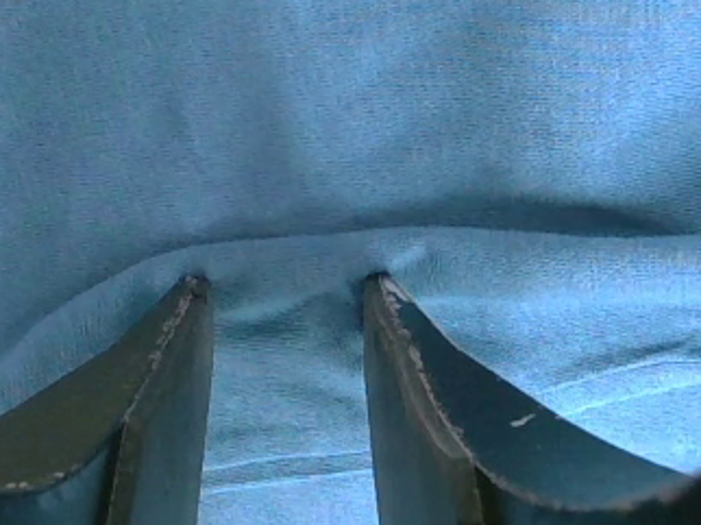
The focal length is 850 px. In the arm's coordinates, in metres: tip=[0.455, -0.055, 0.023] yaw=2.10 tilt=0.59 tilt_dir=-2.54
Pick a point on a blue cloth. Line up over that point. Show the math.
Blue cloth: pixel (619, 88)
Spot straight below the gripper: (284, 298)
Offset right in the picture: about 0.051 m
Offset up in the picture: about 0.038 m
Picture right, in the arm's axes = (cos(yaw), sin(yaw)) = (cos(2.10), sin(2.10)) = (-0.505, 0.863)
Picture up, in the arm's axes = (-sin(yaw), cos(yaw)) = (-0.863, -0.505)
Move = offset right * picture right + offset up * picture up = 0.051 * (-0.505, 0.863) + 0.038 * (-0.863, -0.505) = (-0.059, 0.025) m
Target = tip + move = (0.455, -0.055) + (-0.059, 0.025) = (0.396, -0.030) m
Distance to move = sqrt((-0.059)^2 + 0.025^2) = 0.064 m
Lined up before the move (within 0.02 m)? 0.064 >= 0.02, so no
